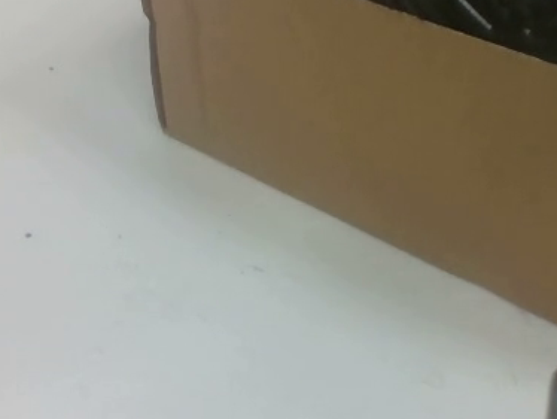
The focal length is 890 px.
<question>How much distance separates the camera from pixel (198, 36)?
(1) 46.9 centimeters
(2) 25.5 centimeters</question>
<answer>1</answer>
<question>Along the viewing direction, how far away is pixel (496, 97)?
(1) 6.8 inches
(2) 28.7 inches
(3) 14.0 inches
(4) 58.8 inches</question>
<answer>3</answer>
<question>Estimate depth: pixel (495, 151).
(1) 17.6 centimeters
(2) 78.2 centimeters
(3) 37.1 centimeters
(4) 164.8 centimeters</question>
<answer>3</answer>
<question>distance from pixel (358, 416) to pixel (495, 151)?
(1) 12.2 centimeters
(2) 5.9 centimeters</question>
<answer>1</answer>
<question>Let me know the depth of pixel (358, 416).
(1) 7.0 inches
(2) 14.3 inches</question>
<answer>2</answer>
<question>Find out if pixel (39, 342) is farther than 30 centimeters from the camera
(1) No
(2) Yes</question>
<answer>2</answer>
